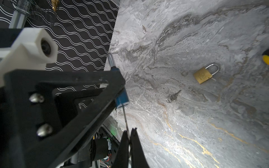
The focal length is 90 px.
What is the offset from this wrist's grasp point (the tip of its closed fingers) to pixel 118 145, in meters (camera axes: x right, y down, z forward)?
(-0.040, 0.163, 0.244)

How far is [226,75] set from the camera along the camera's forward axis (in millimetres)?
168

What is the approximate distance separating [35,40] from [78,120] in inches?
3.92

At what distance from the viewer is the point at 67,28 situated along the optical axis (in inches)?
19.84

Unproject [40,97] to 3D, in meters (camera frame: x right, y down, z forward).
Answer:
(-0.061, 0.010, 0.064)

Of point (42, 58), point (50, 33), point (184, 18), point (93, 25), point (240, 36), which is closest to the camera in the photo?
point (42, 58)

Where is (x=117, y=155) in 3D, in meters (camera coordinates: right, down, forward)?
(-0.008, 0.047, 0.063)

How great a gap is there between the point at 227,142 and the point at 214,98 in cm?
6.6

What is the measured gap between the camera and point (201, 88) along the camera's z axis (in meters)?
0.192

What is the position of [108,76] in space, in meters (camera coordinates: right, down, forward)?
(-0.019, -0.004, 0.084)

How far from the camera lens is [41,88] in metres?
0.068

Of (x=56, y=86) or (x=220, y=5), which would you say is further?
(x=220, y=5)

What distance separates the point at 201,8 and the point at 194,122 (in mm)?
246

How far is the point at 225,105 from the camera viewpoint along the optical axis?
0.162 metres

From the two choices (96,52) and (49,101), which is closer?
(49,101)

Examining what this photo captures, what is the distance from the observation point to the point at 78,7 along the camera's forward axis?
0.530 m

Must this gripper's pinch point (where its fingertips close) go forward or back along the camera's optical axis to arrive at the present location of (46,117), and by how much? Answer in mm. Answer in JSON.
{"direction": "back", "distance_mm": 32}

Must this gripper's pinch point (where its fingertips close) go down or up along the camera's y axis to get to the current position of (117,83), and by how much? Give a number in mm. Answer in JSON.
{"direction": "up", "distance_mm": 49}

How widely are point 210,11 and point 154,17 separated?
0.570 ft

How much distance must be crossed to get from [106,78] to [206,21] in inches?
10.28

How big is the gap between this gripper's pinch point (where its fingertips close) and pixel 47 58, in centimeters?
12.7

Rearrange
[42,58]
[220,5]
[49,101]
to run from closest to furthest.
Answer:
1. [49,101]
2. [42,58]
3. [220,5]

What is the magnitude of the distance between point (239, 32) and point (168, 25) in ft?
0.533

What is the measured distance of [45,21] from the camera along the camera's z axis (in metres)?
0.445

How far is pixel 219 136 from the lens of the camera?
0.159 m

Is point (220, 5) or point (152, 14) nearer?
point (220, 5)

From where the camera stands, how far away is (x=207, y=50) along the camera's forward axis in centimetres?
19.7
